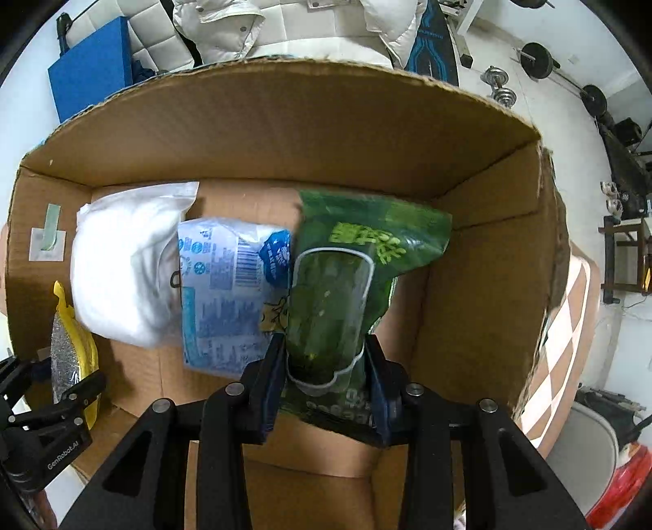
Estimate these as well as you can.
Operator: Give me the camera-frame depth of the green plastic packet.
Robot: around 9.0 centimeters
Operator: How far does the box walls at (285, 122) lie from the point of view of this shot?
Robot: around 8.5 centimeters
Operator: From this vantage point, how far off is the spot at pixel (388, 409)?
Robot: around 6.7 centimeters
